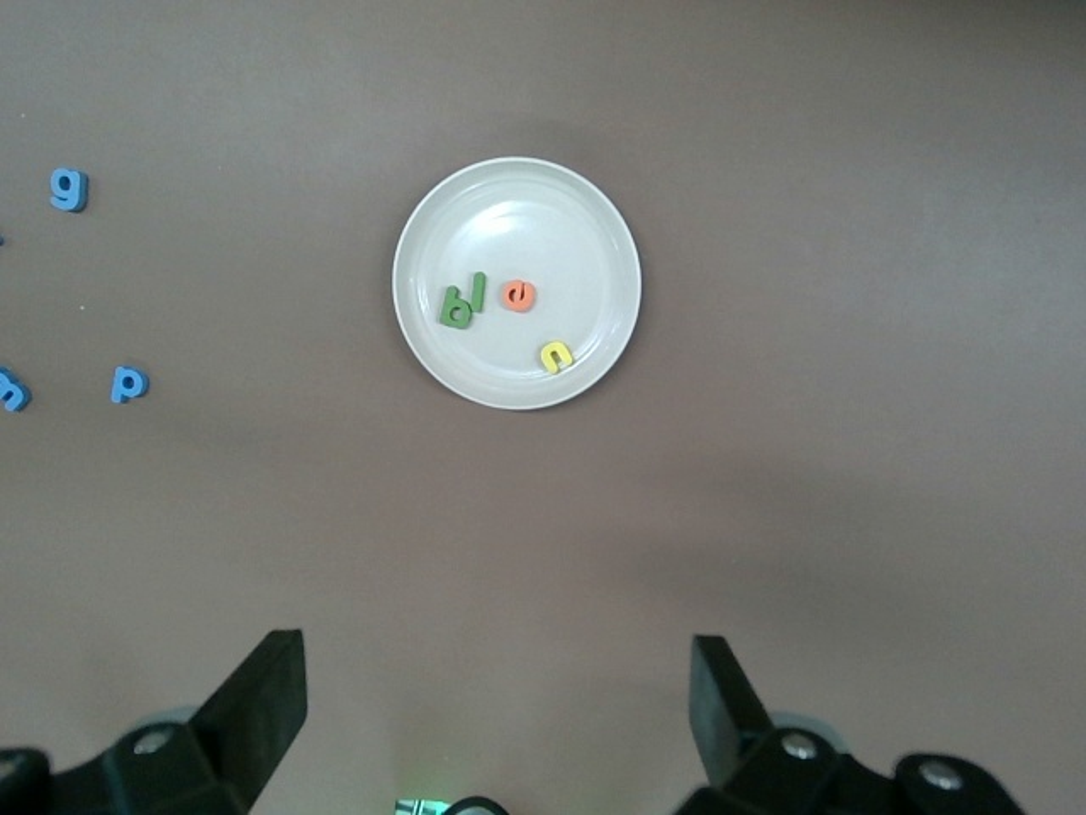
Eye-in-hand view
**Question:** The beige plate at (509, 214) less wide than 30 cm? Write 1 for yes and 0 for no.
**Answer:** 1

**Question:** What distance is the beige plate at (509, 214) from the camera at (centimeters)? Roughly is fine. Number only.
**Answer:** 53

